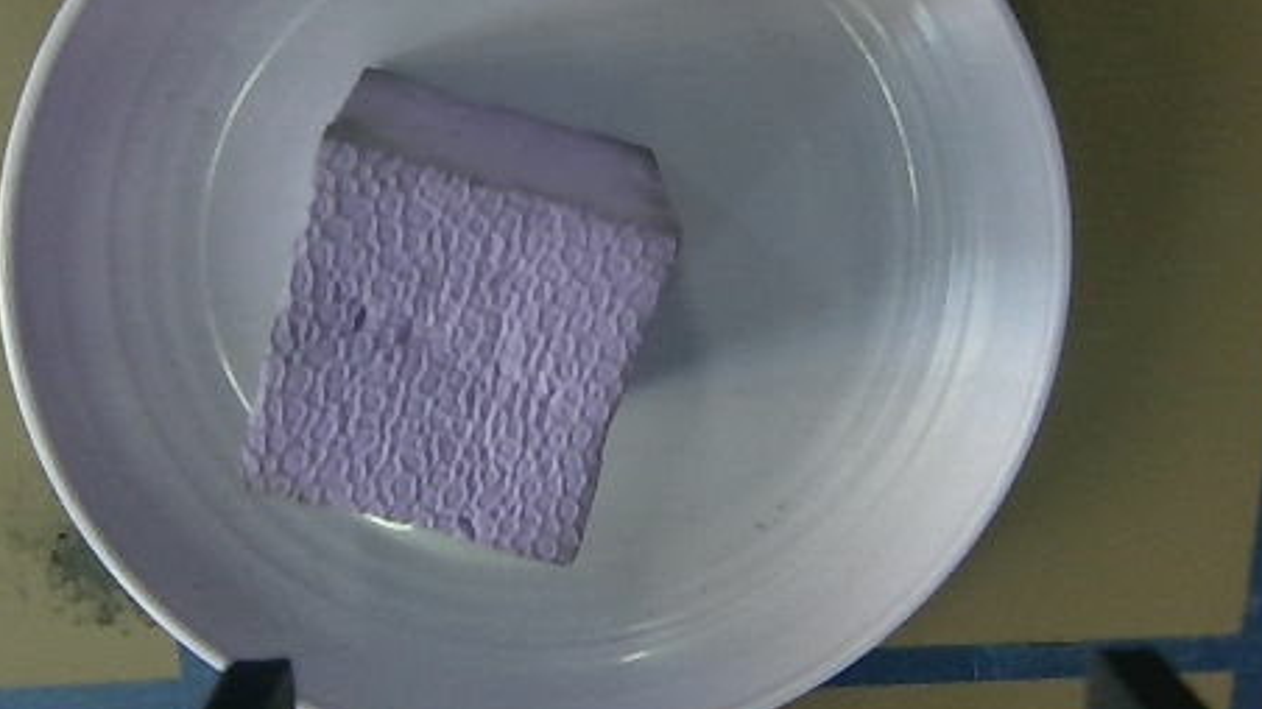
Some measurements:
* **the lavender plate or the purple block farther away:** The lavender plate
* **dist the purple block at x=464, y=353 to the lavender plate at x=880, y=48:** 10.3 cm
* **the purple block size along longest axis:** 7.6 cm
